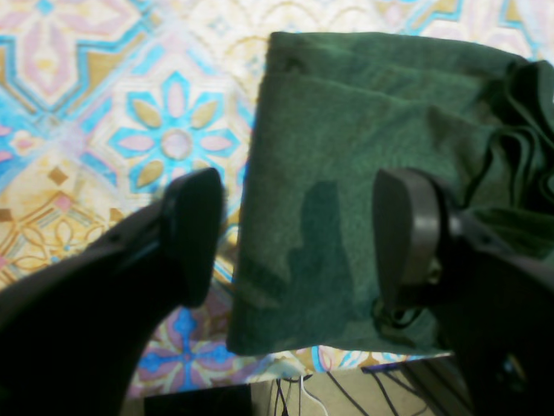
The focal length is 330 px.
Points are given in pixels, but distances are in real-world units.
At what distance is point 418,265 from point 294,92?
118 millimetres

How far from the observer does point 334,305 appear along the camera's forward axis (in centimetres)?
18.9

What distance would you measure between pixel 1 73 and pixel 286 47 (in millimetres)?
143

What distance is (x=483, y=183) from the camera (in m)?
0.174

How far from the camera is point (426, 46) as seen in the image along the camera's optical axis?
185mm

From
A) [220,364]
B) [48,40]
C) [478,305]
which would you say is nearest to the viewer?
[478,305]

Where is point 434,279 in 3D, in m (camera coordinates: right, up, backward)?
(0.041, -0.019, -0.082)

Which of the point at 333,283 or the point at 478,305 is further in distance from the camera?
the point at 333,283

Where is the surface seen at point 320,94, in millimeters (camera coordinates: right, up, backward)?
(22, 58, -165)

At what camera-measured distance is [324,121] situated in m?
0.165

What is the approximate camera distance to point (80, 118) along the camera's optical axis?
0.599ft

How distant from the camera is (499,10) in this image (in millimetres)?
197

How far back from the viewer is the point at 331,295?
0.187 metres

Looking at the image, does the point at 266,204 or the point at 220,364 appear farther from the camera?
the point at 220,364

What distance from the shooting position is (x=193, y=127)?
18.9cm

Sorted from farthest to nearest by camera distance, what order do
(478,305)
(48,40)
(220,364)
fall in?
(220,364) → (48,40) → (478,305)

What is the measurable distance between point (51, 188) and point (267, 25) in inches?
5.79

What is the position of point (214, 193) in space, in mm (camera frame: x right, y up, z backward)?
(-20, 5, -111)

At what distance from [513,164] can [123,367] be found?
21.0 cm

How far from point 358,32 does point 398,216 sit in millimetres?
146

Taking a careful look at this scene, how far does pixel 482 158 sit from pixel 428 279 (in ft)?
0.446

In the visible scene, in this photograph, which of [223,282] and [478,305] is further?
[223,282]

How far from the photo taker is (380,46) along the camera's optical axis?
0.181m
